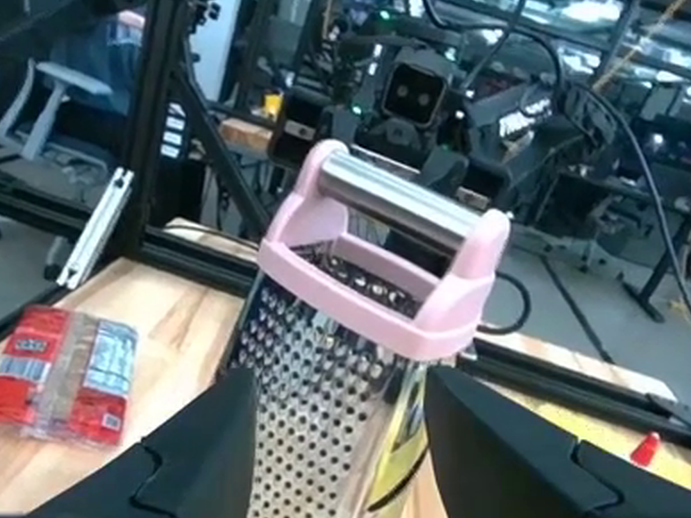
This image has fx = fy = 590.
> If the jaws kept going straight ahead, would they pass within 3cm of the grater? Answer yes or no.
No.
